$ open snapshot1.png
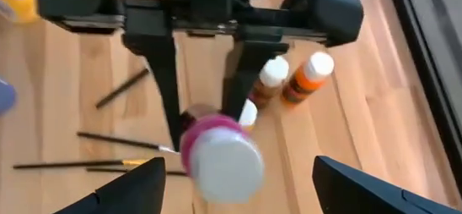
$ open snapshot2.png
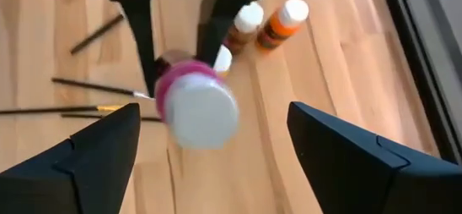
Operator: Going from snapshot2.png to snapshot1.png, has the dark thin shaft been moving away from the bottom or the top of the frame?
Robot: the top
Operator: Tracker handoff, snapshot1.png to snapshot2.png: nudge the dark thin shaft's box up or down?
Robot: up
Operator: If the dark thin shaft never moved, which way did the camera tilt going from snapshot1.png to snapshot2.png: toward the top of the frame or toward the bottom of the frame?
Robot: toward the bottom of the frame
